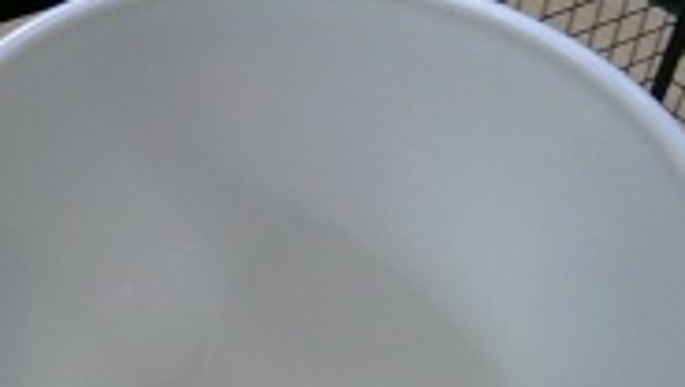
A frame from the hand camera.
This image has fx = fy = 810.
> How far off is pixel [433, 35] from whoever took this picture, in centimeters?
8.0 centimeters.
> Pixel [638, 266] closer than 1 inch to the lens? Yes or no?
No.
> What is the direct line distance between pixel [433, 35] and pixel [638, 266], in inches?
1.1 inches.
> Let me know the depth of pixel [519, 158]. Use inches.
3.3 inches.
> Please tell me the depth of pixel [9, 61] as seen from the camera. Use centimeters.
6.9 centimeters.
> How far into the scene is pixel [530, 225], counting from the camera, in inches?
3.4 inches.
